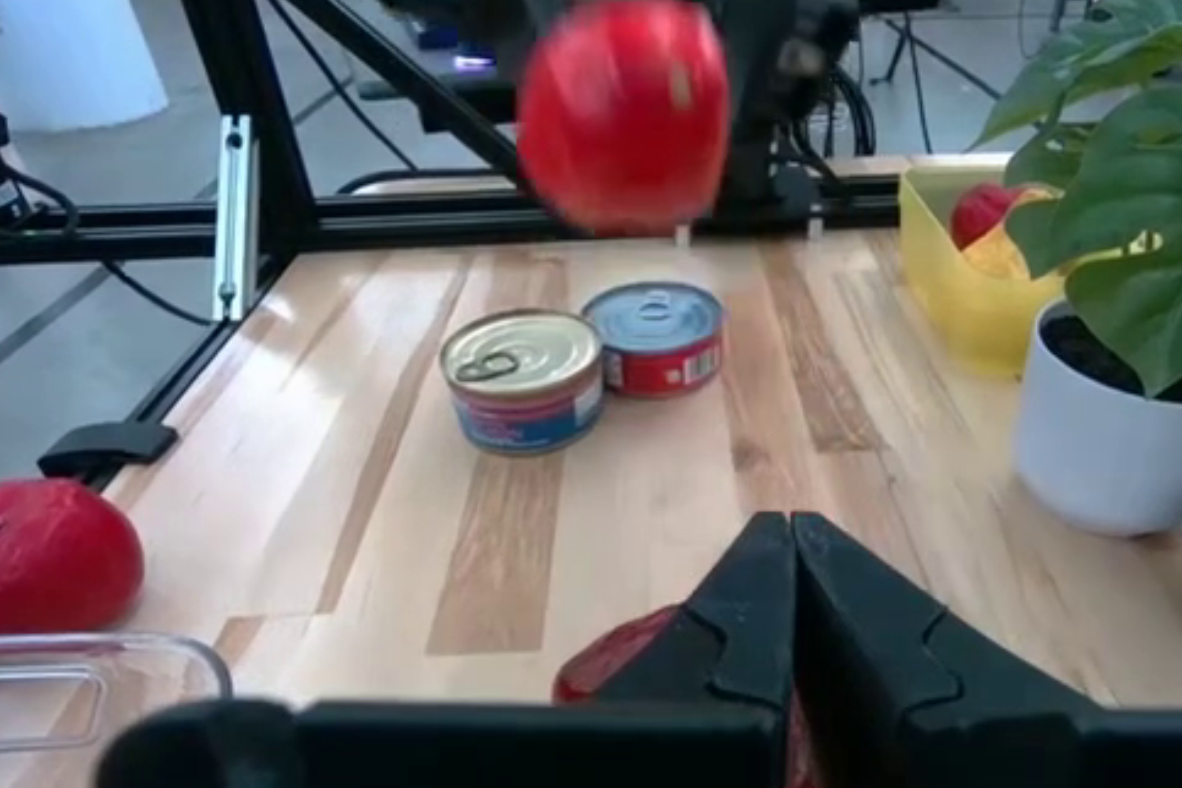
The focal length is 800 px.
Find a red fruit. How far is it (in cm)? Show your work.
Pixel: (35, 549)
Edge pixels: (36, 480), (36, 630)
Size in the image = 630 - 480 = 150 px
Physical size ≈ 5.8 cm
Distance from the camera = focal length * physical size / size in the image = 800 * 5.8 / 150 = 30.9 cm
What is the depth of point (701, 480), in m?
0.403
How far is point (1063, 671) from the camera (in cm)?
30.8
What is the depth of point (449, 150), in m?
0.810
